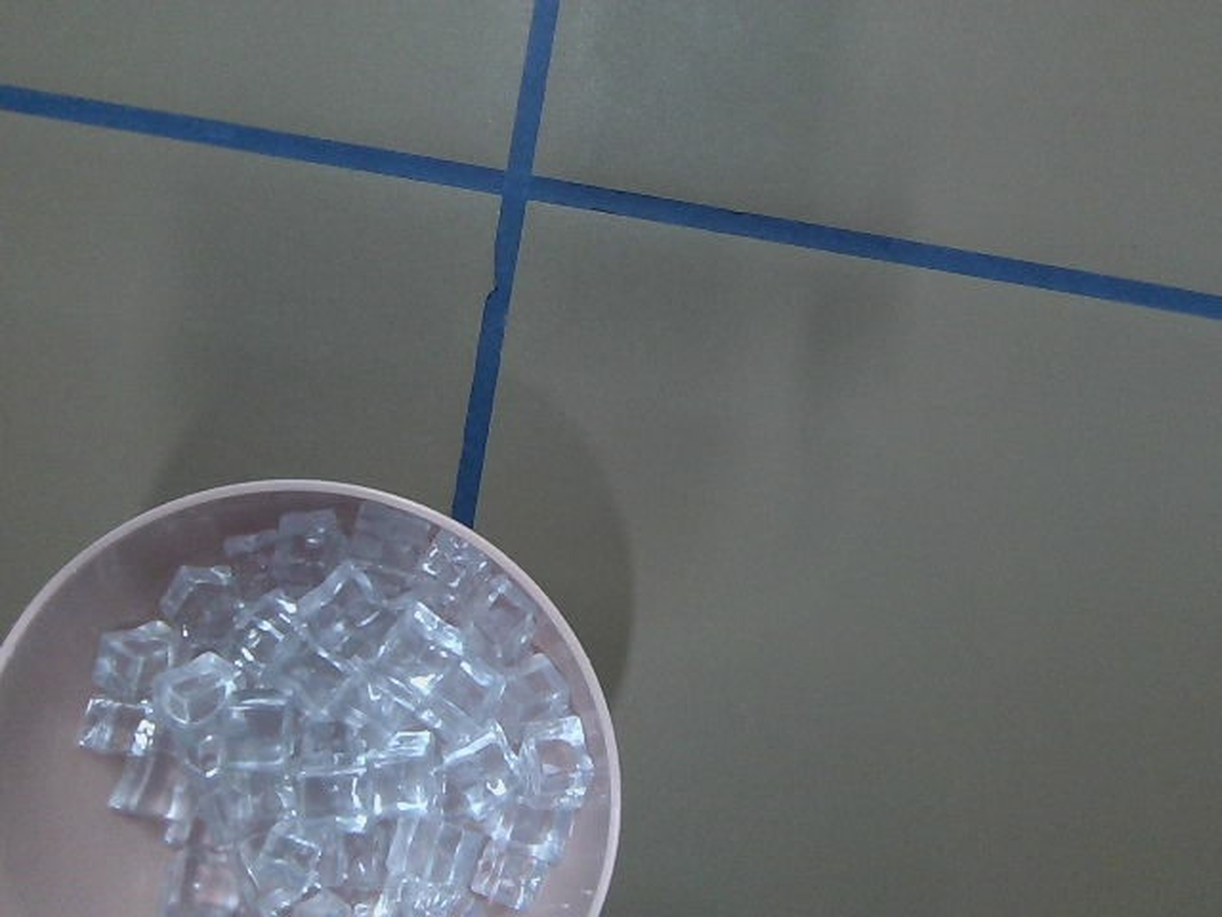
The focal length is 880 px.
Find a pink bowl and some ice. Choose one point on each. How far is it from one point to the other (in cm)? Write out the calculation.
Pink bowl: at (73, 858), depth ≈ 30.2 cm
Ice: at (138, 654), depth ≈ 31.2 cm
Offset in the image plane ≈ 7.0 cm
Depth offset = 31.2 - 30.2 = 1.0 cm
Total distance = √(offset in the image plane² + depth offset²) = √(7.0² + 1.0²) = 7.1 cm
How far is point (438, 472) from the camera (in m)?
0.366
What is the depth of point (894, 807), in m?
0.380
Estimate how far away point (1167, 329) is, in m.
0.377
